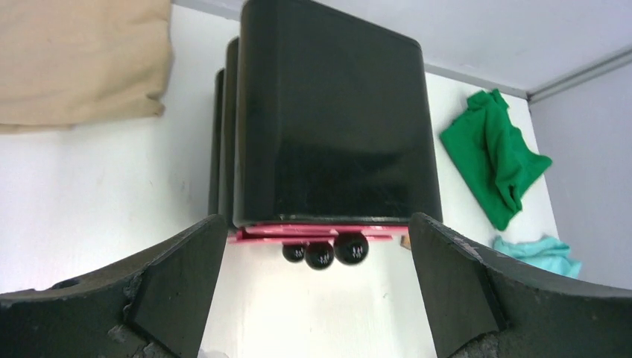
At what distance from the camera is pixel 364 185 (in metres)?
0.259

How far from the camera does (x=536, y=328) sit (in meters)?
0.063

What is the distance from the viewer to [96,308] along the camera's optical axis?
62 millimetres

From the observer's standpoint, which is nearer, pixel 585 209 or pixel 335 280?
pixel 335 280

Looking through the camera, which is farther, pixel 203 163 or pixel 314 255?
pixel 203 163

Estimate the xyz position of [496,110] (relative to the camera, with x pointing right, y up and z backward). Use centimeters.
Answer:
(32.2, 12.7, -58.7)

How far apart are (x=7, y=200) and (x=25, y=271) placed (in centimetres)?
6.7

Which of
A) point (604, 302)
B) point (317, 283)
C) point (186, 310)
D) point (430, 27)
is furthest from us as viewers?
point (430, 27)

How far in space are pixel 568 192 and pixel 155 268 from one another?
36.22 inches

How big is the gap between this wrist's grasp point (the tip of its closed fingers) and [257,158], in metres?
0.100

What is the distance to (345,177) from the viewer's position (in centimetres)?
25.3

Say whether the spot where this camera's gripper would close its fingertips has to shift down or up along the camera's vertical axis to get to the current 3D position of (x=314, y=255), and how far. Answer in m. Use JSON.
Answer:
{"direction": "down", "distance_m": 0.053}

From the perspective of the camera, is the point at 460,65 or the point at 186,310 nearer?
the point at 186,310

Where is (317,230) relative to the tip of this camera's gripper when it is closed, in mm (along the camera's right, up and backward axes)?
(-1, -21, -104)

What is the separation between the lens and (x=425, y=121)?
31.0 centimetres

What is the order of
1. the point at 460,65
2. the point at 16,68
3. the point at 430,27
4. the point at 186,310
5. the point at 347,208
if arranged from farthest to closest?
the point at 460,65
the point at 430,27
the point at 16,68
the point at 347,208
the point at 186,310

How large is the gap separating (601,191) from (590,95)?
21.6 centimetres

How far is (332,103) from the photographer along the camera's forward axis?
263mm

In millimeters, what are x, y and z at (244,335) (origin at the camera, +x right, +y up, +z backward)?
(-86, -174, -359)

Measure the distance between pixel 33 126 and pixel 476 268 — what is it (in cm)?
40.1

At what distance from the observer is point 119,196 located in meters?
0.333

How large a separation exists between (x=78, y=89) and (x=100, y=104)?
0.021m

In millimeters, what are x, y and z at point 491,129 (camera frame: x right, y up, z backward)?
(309, 92, -581)

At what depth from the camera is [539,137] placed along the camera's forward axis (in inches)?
32.05

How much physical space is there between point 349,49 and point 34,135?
1.028 feet

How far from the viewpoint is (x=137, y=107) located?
0.344 m

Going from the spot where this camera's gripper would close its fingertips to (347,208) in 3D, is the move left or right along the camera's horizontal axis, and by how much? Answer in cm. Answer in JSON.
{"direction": "right", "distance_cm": 2.2}
